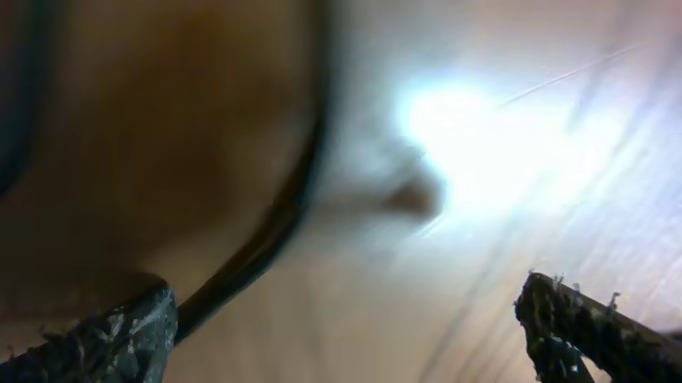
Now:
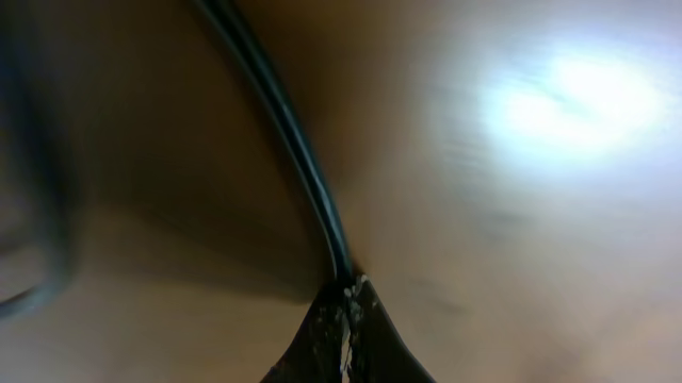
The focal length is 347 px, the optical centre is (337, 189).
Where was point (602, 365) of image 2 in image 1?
[485, 295]
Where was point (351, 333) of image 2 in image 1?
on the gripper
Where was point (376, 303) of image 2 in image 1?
on the gripper
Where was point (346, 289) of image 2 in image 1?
on the gripper
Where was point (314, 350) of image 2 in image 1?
on the gripper
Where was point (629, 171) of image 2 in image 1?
[465, 106]
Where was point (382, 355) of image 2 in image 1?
on the gripper
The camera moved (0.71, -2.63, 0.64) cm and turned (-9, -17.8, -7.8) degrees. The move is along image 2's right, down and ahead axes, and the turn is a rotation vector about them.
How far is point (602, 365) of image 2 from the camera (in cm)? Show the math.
In image 1: (485, 295)
Lens distortion: small
Without the rotation = (485, 295) rotated by (9, 17.8, 7.8) degrees = (610, 282)
Shift in y = 282 - 365 = -83 px
Pixels from centre = 282 - 189 = 93 px
Depth = (focal length × move down - pixels from centre × move ahead) / shift = (347 × (-2.63) - 93 × 0.64) / (-83) = (-912.61 - 59.52) / (-83) = -972.13 / (-83) = 11.7 cm
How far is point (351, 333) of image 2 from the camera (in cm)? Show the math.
In image 1: it moves with the camera, so can't triangulate
Depth ≈ 6.6 cm
